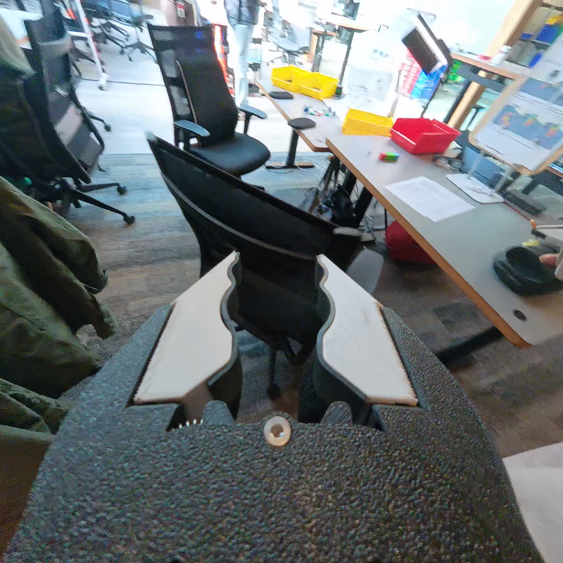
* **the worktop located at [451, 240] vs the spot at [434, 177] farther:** spot at [434, 177]
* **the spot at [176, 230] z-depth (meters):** 1.749
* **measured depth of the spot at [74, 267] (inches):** 28.1
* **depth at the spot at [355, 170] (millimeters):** 1087
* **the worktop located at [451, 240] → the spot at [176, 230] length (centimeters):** 166.9
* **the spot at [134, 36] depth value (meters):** 4.550
